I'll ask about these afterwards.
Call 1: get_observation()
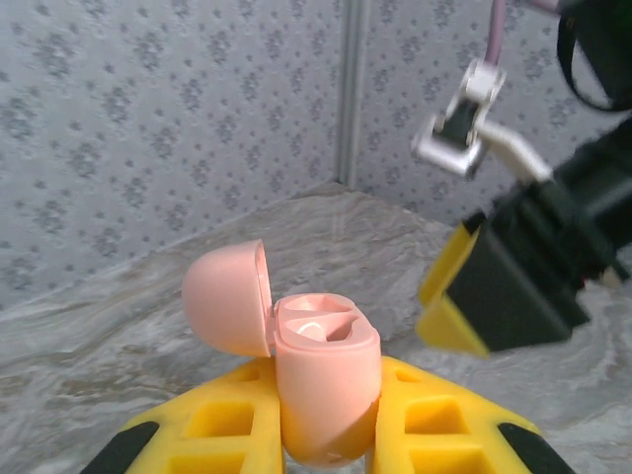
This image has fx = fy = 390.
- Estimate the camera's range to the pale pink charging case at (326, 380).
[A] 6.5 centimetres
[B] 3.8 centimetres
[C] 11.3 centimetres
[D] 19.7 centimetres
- A
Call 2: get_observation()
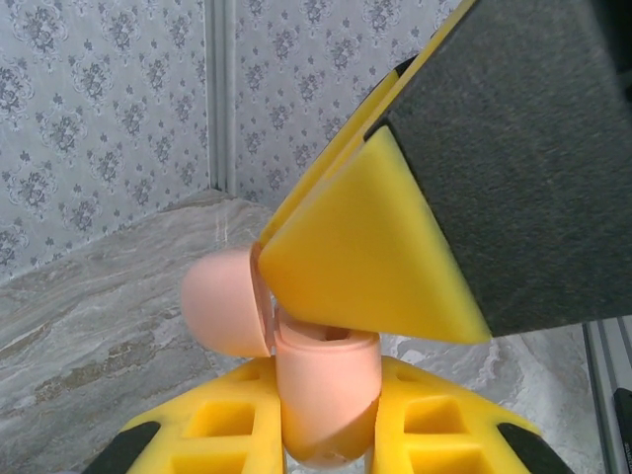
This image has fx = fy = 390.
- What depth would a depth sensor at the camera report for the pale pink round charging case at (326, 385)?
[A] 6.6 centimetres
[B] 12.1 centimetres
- A
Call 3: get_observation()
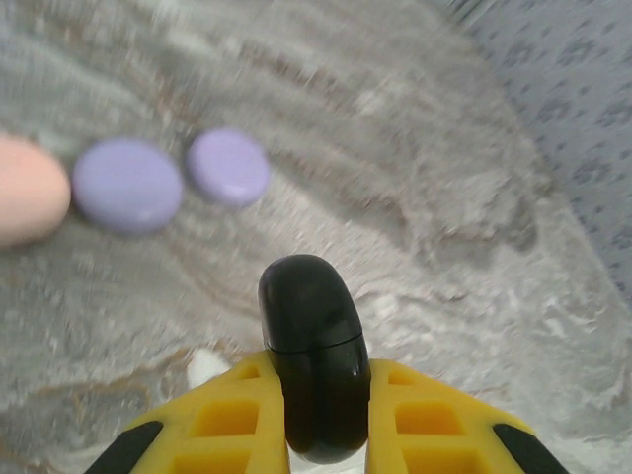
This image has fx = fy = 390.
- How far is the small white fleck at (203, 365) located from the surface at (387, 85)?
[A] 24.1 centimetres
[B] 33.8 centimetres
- B
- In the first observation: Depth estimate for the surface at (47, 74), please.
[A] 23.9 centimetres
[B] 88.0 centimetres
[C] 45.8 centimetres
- C
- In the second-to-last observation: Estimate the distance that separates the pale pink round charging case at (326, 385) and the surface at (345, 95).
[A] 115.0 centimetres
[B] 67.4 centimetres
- B
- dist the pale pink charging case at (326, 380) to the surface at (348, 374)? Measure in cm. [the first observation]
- 0.4 centimetres.
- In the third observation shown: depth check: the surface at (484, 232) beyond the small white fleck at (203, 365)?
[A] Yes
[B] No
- A
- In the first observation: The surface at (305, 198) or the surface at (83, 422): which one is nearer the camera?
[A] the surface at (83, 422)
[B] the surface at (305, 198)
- A
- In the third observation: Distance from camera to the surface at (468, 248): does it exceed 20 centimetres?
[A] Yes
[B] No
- A
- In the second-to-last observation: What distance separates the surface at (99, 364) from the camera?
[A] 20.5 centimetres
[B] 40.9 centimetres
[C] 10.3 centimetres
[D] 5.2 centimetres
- B
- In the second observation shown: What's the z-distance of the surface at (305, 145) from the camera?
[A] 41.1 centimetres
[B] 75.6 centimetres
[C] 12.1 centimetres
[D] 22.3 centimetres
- B
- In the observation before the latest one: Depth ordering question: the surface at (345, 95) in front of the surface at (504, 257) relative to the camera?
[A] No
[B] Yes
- A
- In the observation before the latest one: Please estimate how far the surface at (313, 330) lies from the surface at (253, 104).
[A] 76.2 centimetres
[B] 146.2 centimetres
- A
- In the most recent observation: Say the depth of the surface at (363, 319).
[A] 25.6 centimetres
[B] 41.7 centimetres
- A
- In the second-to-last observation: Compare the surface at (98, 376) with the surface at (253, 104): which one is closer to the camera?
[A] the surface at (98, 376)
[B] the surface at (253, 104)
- A
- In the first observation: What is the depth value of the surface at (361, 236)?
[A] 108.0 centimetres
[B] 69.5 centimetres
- B
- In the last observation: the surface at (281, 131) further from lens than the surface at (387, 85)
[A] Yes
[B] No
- B
